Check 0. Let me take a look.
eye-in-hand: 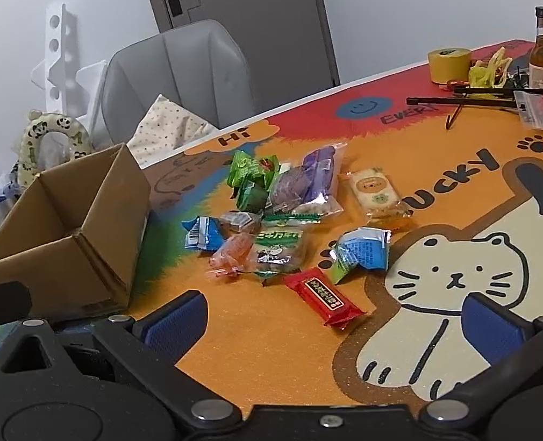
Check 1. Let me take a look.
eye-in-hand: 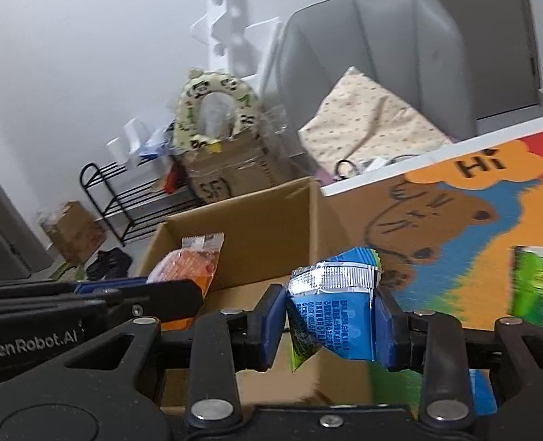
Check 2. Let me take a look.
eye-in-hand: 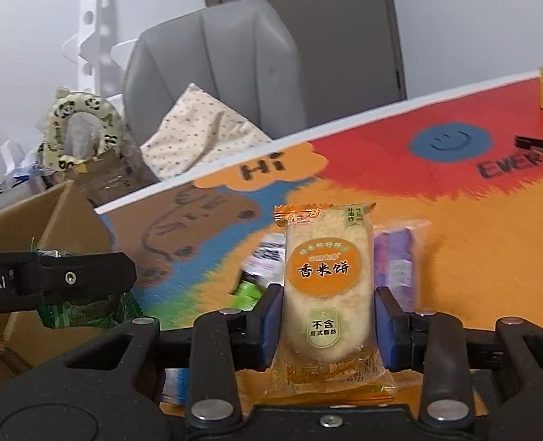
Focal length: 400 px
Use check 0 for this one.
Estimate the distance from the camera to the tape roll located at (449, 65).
around 0.61 m
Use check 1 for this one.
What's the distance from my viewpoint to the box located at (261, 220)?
around 0.36 m
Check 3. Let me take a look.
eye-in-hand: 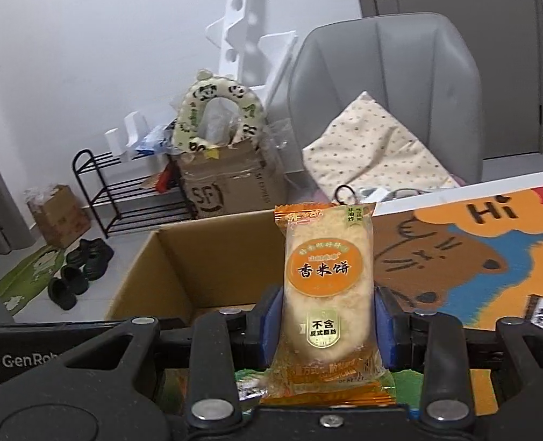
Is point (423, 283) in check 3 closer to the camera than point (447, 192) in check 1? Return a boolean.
true
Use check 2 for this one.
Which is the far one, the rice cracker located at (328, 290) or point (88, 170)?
point (88, 170)
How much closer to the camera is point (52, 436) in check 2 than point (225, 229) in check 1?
0.33 m
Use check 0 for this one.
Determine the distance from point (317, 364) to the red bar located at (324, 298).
around 0.05 m
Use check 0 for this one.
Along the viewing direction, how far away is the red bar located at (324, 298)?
around 0.31 m
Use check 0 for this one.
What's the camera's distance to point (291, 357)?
around 0.30 m
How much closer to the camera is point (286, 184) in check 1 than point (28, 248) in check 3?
2.15 m
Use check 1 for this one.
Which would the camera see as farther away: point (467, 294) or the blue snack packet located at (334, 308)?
point (467, 294)
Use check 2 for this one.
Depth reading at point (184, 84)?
around 1.00 m
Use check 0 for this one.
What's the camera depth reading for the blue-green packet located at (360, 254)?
around 0.33 m
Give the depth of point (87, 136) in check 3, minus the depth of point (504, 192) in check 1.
1.78 m
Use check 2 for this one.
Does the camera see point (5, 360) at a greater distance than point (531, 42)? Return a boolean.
false
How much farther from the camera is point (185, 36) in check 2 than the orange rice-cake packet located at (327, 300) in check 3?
0.84 m
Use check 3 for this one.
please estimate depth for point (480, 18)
around 1.48 m
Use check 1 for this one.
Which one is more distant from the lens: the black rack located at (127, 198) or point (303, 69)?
the black rack located at (127, 198)
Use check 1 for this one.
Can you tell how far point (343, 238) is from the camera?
around 0.34 m
